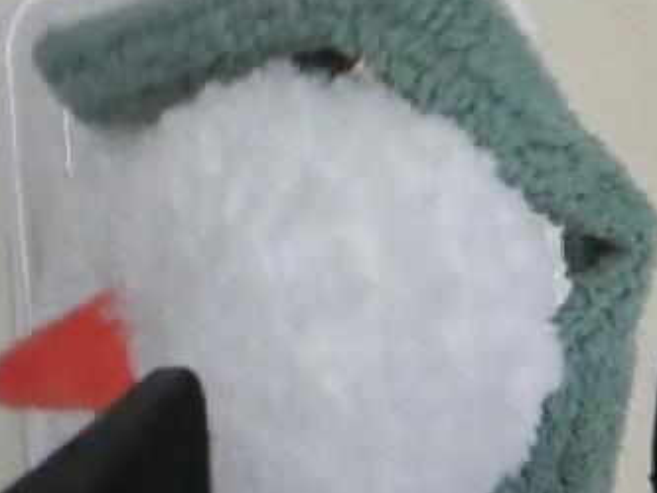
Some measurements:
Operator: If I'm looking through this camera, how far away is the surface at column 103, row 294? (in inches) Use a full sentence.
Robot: In camera coordinates, the surface at column 103, row 294 has a depth of 7.8 in.
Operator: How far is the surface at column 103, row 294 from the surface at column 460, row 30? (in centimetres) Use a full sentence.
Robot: Measured in 3D, the distance from the surface at column 103, row 294 to the surface at column 460, row 30 is 8.8 cm.
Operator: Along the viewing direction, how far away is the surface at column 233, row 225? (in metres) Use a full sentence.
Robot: In camera coordinates, the surface at column 233, row 225 has a depth of 0.178 m.
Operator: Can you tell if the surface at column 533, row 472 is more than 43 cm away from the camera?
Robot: nope
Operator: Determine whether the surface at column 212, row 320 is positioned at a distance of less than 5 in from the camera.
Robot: nope
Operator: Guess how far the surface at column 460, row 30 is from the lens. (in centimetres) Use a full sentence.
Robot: The camera sees the surface at column 460, row 30 at a depth of 17.1 cm.
